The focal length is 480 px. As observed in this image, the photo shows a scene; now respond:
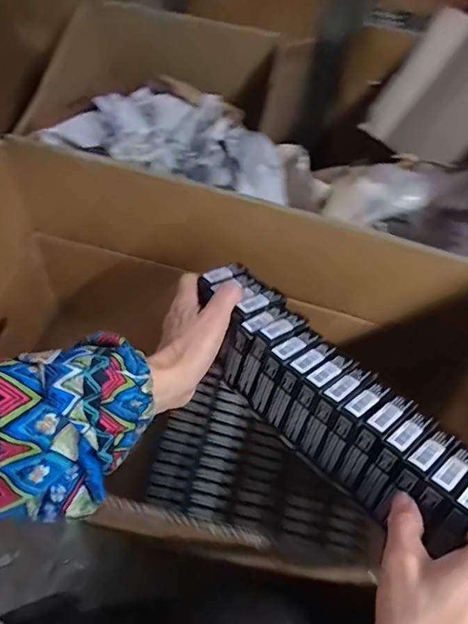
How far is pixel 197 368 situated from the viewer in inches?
15.20

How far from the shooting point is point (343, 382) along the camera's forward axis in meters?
0.364

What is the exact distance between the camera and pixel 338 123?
1150 mm

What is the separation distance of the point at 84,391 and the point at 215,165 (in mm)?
433

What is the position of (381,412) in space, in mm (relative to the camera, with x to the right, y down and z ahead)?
(108, 74, 346)

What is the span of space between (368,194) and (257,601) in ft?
1.955

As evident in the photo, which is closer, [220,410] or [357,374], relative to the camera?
[357,374]

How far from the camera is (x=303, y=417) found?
37.7 cm

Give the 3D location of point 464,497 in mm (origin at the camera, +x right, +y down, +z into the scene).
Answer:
(149, 120, 301)

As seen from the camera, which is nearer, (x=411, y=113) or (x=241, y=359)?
(x=241, y=359)

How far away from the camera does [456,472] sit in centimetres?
31.7

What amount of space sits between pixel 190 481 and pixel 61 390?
0.497 m

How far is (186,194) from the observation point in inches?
22.74

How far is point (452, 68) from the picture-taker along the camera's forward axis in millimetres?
934

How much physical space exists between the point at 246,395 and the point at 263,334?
2.55 inches

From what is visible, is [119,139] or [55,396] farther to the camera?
[119,139]

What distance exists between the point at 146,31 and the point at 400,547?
956 millimetres

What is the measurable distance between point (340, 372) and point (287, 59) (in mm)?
1019

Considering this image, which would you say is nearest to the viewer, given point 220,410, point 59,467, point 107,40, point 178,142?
point 59,467

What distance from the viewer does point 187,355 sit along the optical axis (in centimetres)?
38.1

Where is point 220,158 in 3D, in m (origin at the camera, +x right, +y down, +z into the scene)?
(-0.019, -0.204, 0.659)

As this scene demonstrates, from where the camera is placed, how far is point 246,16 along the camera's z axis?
109.5cm

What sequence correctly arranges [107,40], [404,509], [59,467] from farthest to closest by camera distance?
1. [107,40]
2. [59,467]
3. [404,509]
